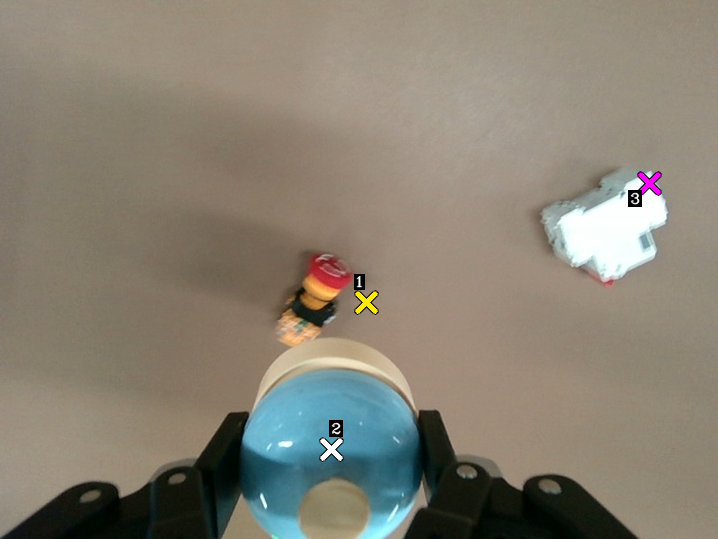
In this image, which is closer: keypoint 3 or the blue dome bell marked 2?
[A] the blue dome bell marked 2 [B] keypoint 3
A
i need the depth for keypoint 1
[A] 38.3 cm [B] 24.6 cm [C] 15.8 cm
A
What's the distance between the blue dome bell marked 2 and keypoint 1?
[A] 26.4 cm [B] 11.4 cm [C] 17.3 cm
A
